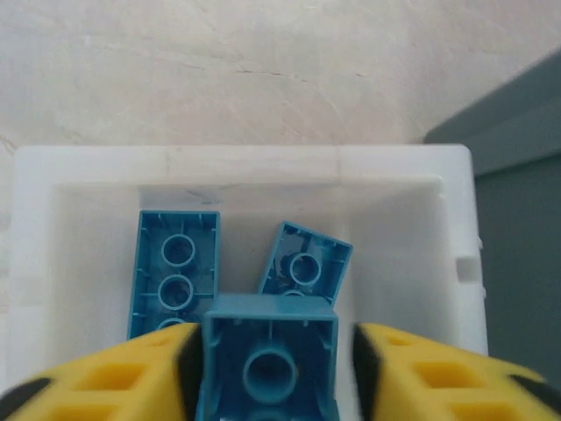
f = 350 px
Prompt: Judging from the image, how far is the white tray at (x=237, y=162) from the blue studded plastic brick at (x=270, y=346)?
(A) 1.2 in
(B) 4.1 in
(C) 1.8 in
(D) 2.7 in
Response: (C)

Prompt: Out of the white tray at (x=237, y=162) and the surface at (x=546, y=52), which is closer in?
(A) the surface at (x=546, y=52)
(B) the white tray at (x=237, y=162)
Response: (B)

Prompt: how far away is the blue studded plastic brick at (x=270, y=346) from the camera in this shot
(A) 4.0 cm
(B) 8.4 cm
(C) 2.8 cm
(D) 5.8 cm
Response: (B)

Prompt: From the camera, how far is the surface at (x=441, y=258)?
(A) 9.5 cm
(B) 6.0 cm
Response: (A)

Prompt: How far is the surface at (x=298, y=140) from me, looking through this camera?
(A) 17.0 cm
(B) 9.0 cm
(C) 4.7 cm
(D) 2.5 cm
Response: (A)

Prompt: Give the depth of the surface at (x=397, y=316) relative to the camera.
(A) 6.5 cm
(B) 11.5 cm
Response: (B)

